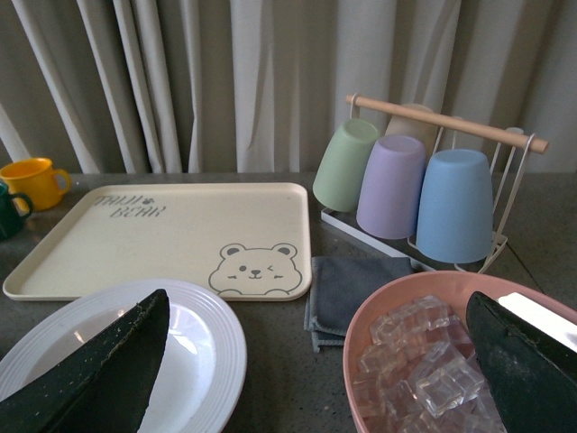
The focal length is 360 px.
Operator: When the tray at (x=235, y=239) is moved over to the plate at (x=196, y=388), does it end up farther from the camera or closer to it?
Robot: closer
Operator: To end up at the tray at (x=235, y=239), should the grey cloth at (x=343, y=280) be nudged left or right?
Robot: left
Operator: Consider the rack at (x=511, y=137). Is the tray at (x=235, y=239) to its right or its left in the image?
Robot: left
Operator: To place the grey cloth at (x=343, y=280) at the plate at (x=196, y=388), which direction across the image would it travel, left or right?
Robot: left
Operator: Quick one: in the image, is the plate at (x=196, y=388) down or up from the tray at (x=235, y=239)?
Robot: down
